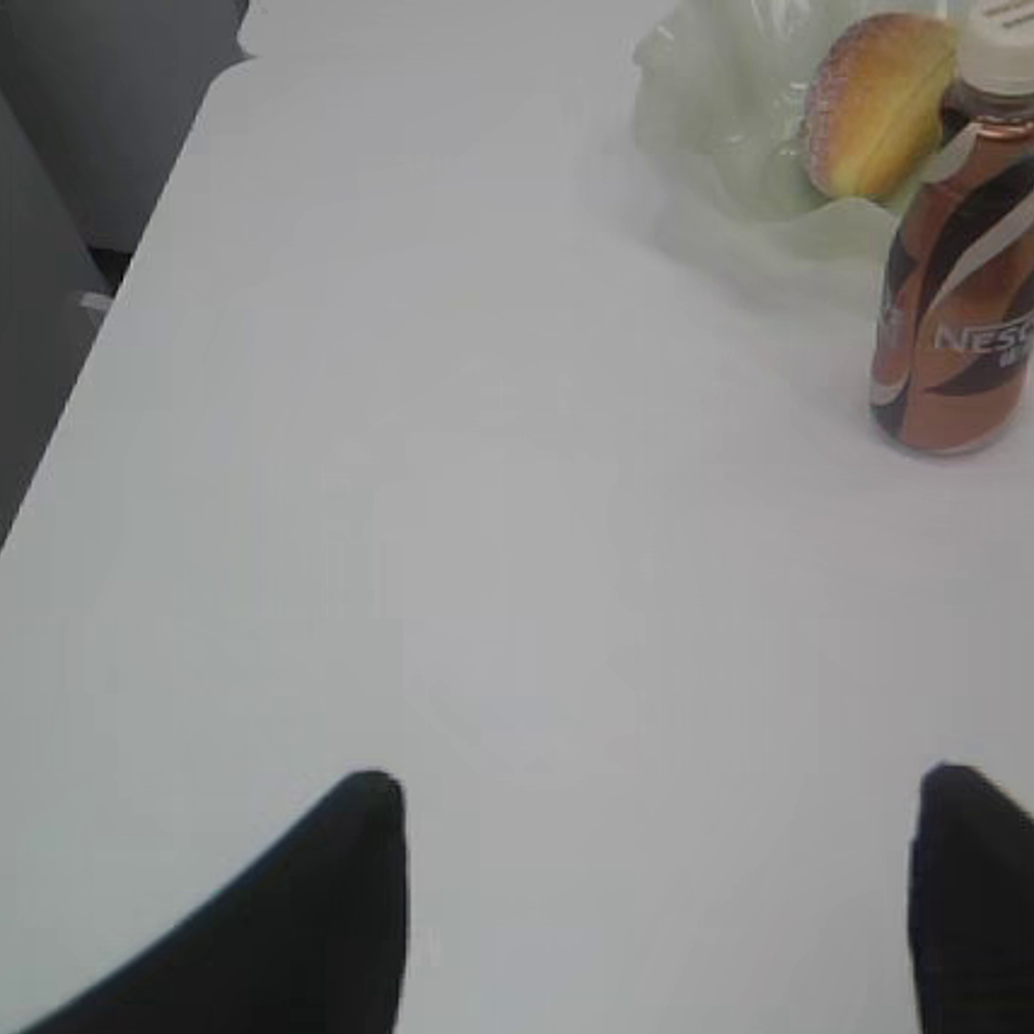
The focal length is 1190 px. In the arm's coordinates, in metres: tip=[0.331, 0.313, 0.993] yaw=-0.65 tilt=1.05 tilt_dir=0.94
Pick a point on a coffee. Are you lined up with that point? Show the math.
Coffee: pixel (967, 269)
Where the gripper would land if it went straight down: below the picture
Error right in the picture ≈ 0.102 m
Error up in the picture ≈ 0.272 m
Picture right, in the arm's axes = (cos(yaw), sin(yaw)) = (cos(-0.65), sin(-0.65)) = (0.796, -0.605)
Picture up, in the arm's axes = (-sin(yaw), cos(yaw)) = (0.605, 0.796)
Move = error right × picture right + error up × picture up = 0.102 × (0.796, -0.605) + 0.272 × (0.605, 0.796) = (0.246, 0.155) m
New position = tip + move = (0.331, 0.313) + (0.246, 0.155) = (0.577, 0.468) m
Distance to move = √(0.246² + 0.155²) = 0.291 m
Lined up (within 0.02 m)? 0.291 ≥ 0.02, so no
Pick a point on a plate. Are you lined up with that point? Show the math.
Plate: pixel (709, 170)
Where the gripper would land if it went straight down: below the picture
Error right in the picture ≈ 0.020 m
Error up in the picture ≈ 0.405 m
Picture right, in the arm's axes = (cos(yaw), sin(yaw)) = (cos(-0.65), sin(-0.65)) = (0.796, -0.605)
Picture up, in the arm's axes = (-sin(yaw), cos(yaw)) = (0.605, 0.796)
Move = error right × picture right + error up × picture up = 0.020 × (0.796, -0.605) + 0.405 × (0.605, 0.796) = (0.261, 0.310) m
New position = tip + move = (0.331, 0.313) + (0.261, 0.310) = (0.592, 0.623) m
Distance to move = √(0.261² + 0.310²) = 0.405 m
Lined up (within 0.02 m)? 0.405 ≥ 0.02, so no
